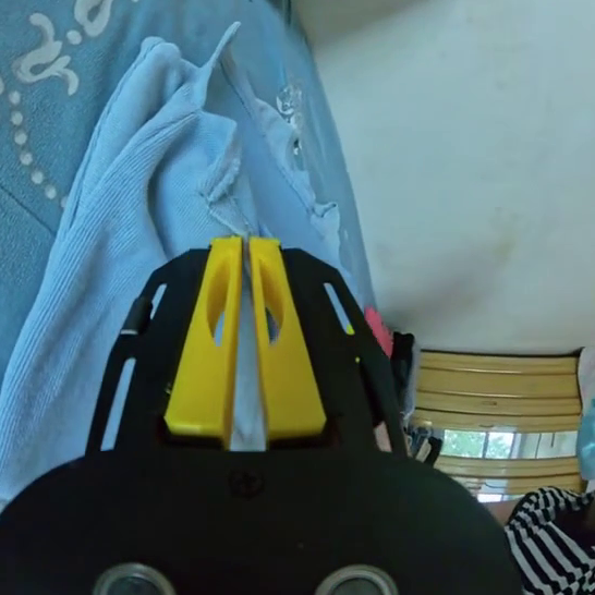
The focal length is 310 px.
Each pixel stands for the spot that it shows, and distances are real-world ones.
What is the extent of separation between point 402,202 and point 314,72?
610 millimetres

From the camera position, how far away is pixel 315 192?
0.687m

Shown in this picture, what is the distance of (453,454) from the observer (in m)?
2.255

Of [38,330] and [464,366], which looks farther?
[464,366]

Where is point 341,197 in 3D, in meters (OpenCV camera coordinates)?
(0.141, -0.301, 0.903)

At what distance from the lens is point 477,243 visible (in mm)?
1223

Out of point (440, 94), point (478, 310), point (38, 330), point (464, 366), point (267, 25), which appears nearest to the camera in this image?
point (38, 330)

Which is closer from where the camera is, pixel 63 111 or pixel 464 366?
pixel 63 111

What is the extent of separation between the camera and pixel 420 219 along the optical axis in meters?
1.163

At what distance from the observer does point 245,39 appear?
1.195 feet

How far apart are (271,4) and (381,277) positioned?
55.14 inches

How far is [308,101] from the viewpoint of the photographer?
2.017ft

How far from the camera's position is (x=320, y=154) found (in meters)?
0.710

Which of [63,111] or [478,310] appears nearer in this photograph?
[63,111]

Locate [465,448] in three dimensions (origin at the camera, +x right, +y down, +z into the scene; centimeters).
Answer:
(142.8, 128.3, 224.2)

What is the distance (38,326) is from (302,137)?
604 millimetres

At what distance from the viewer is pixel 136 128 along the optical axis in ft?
0.670

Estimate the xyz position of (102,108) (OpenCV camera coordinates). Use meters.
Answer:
(-0.166, -0.161, 0.193)

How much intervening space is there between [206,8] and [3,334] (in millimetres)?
448

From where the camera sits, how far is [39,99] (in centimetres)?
14.0

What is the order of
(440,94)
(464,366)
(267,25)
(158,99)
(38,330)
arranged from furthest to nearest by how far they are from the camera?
(464,366), (440,94), (267,25), (158,99), (38,330)

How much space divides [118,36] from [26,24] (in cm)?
9.6

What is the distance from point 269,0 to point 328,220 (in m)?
0.523
